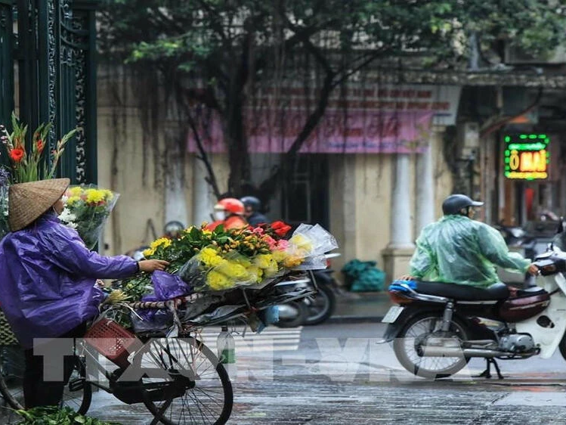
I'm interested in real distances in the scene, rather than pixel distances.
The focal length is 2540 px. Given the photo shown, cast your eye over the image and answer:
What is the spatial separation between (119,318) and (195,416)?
0.87 meters

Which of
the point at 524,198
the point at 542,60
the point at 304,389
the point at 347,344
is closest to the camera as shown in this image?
the point at 304,389

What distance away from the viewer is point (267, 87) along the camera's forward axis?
3975cm

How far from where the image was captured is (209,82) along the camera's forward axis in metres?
38.6

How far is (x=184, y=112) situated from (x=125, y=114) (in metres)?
1.09

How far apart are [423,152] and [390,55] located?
557cm

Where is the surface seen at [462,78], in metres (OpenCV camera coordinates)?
(3.07, -2.30, 43.63)

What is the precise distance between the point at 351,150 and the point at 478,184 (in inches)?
267

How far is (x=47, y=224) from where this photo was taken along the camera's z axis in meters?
14.3

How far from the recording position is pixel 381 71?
42.0 m

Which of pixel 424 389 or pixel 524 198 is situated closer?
pixel 424 389

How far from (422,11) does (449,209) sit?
1624 cm

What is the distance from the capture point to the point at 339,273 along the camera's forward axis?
45515 millimetres

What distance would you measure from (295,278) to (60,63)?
3538 millimetres

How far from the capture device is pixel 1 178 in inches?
602

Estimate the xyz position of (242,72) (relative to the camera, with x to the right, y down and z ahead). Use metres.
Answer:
(-0.61, -2.13, 38.84)

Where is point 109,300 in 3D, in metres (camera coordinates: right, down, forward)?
(-1.02, 0.52, 14.97)

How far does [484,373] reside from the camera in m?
21.7

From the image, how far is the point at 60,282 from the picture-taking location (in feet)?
46.6

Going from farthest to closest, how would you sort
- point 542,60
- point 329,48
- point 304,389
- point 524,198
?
point 524,198 > point 542,60 > point 329,48 > point 304,389

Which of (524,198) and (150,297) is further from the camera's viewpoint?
(524,198)

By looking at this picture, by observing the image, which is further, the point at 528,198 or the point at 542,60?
the point at 528,198

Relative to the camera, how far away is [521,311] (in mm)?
21244
